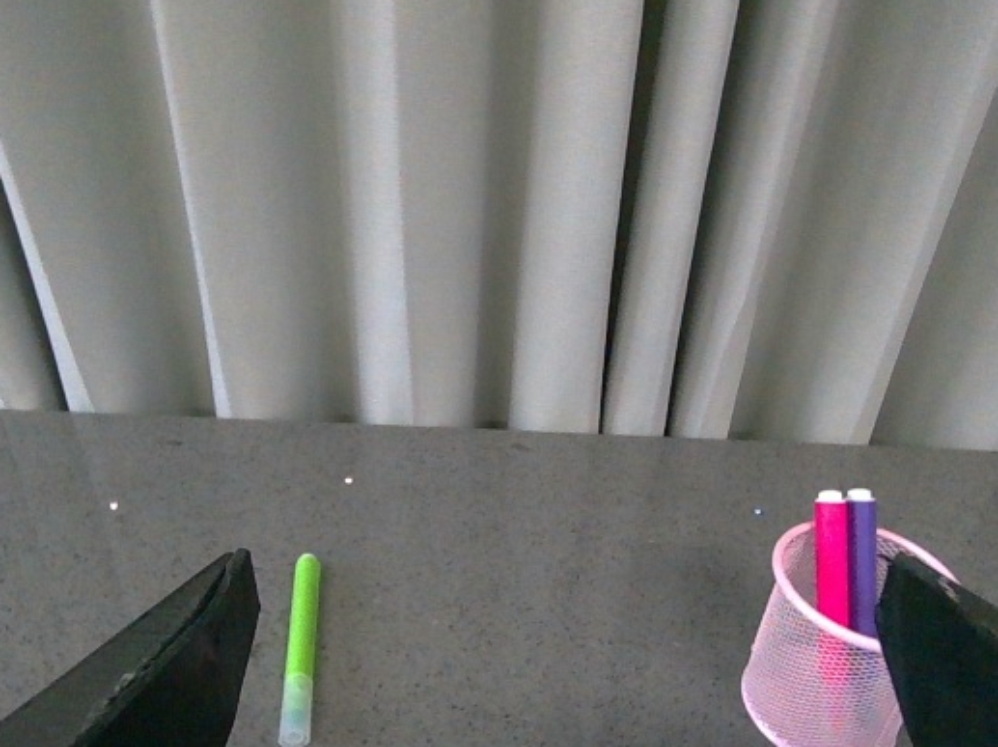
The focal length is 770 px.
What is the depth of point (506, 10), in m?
0.516
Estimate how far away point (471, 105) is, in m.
0.538
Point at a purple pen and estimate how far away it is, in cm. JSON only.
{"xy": [861, 506], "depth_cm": 35.4}
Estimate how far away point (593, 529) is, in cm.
55.6
